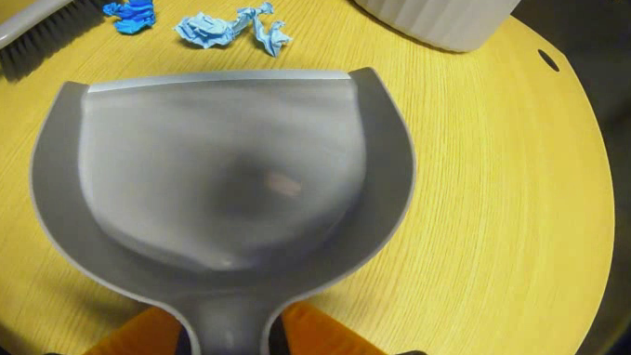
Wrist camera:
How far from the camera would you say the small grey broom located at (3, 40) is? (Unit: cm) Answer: about 11.0 centimeters
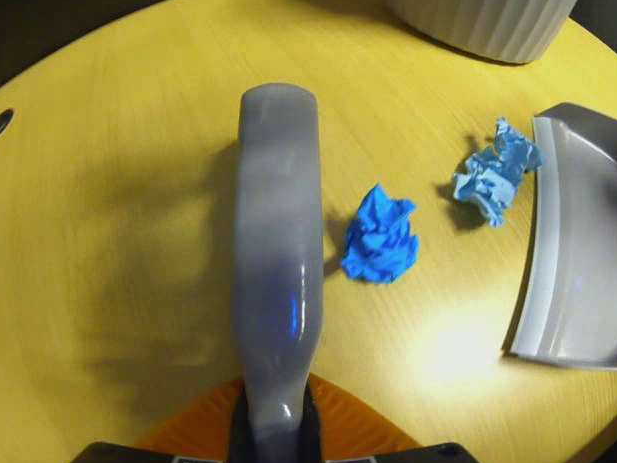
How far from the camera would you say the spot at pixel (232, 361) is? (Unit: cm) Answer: about 14.7 centimeters
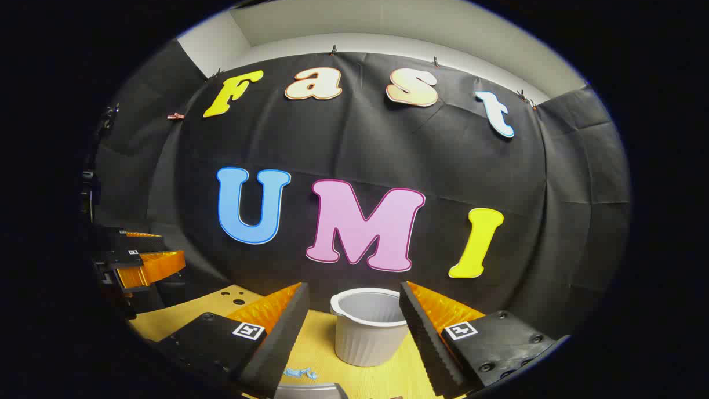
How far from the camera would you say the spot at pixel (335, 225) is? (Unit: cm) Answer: about 57.3 centimeters
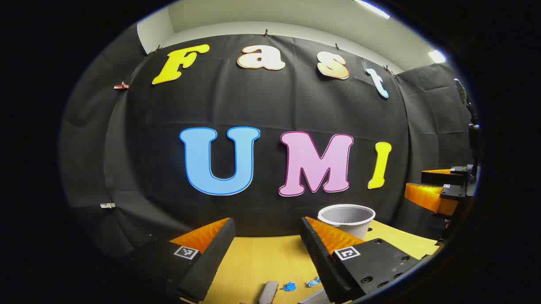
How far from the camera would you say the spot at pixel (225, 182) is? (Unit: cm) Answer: about 48.7 centimeters
